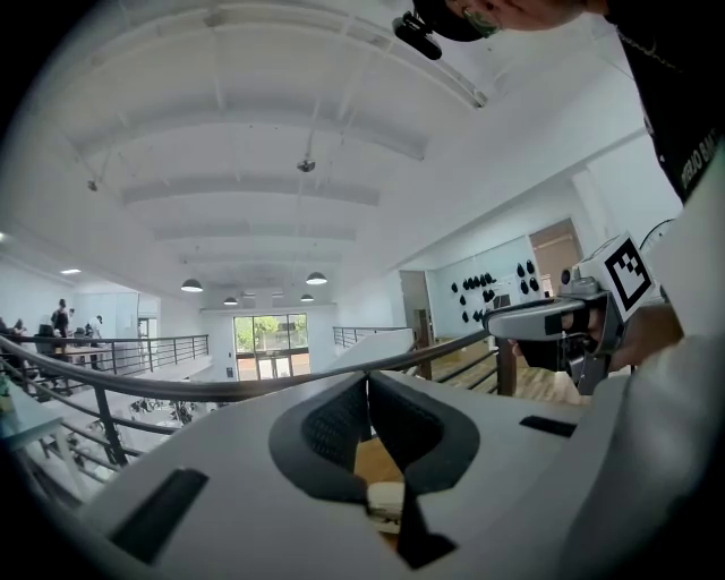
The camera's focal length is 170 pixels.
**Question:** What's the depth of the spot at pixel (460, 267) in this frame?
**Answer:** That's 12.6 feet.

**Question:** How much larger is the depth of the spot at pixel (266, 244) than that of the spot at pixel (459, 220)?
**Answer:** Roughly 7.9 feet.

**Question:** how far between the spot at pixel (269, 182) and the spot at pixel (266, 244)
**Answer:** Best guess: 7.1 feet.

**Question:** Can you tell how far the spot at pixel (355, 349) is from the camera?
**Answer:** The camera is 7.1 feet from the spot at pixel (355, 349).

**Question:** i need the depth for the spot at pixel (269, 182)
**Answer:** The depth is 8.4 feet.

